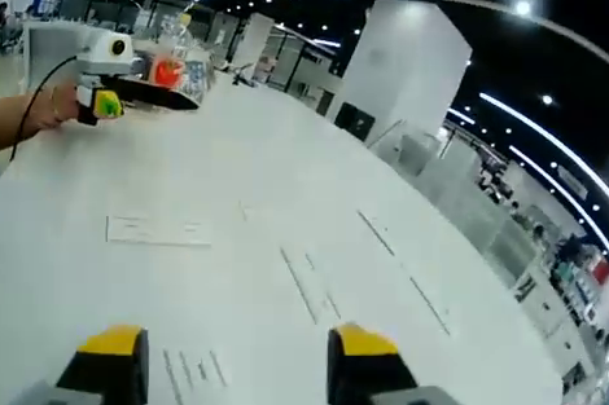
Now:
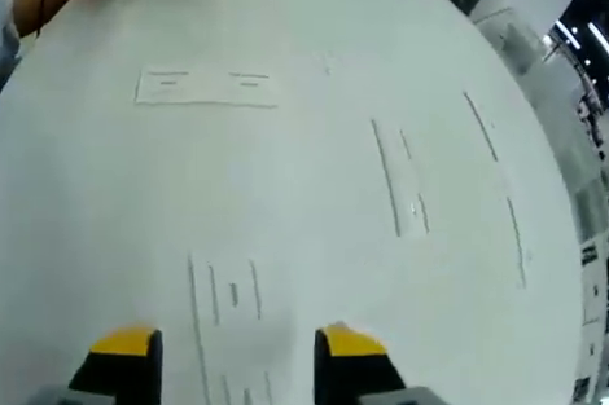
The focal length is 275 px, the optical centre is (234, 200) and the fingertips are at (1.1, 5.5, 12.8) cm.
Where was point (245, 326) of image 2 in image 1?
[216, 392]
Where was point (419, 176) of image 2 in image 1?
[325, 281]
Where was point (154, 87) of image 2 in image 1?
[120, 228]
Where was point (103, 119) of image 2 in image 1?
[79, 247]
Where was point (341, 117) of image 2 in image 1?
[258, 249]
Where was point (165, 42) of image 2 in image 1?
[123, 191]
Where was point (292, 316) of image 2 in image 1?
[249, 384]
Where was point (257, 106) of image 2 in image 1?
[195, 246]
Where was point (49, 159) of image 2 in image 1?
[32, 270]
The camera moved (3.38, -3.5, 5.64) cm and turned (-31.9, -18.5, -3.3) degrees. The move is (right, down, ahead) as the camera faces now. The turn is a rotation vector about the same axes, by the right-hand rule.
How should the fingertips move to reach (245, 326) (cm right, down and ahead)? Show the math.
In image 1: (216, 392)
Lens distortion: too large to triangulate
Depth by eye ≈ 13.4 cm
Right of the camera ≈ 0.6 cm
Down from the camera ≈ 6.6 cm
Offset = (right, down, depth) - fingertips = (0.6, 6.6, 13.4) - (1.1, 5.5, 12.8) = (-0.5, 1.1, 0.6) cm
Is that point where the fingertips would close? maybe
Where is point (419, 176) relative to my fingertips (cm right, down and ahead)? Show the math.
In image 1: (325, 281)
Lens distortion: too large to triangulate
Depth by eye ≈ 19.2 cm
Right of the camera ≈ 15.5 cm
Down from the camera ≈ -2.0 cm
Offset = (right, down, depth) - fingertips = (15.5, -2.0, 19.2) - (1.1, 5.5, 12.8) = (14.4, -7.5, 6.4) cm
Is that point where the fingertips would close? no
